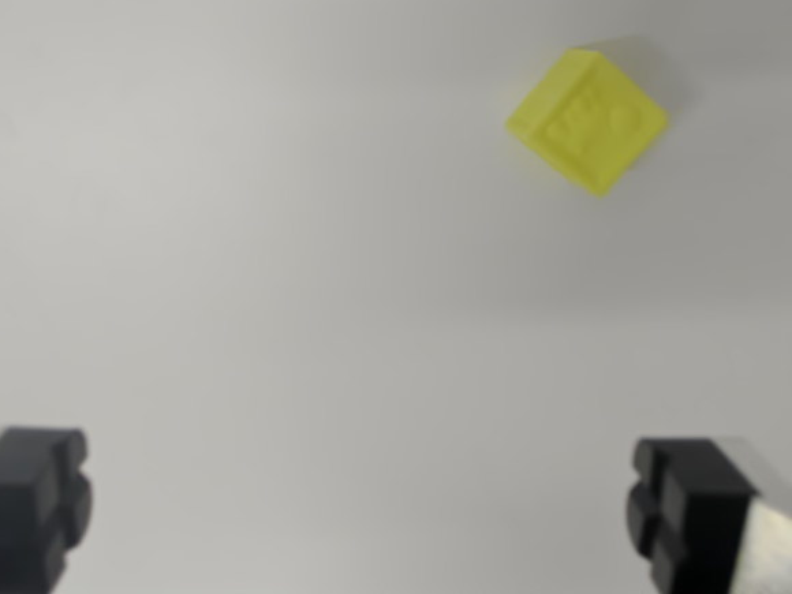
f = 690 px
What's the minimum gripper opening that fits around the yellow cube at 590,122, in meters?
about 0.067 meters
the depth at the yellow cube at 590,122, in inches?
about 13.9 inches
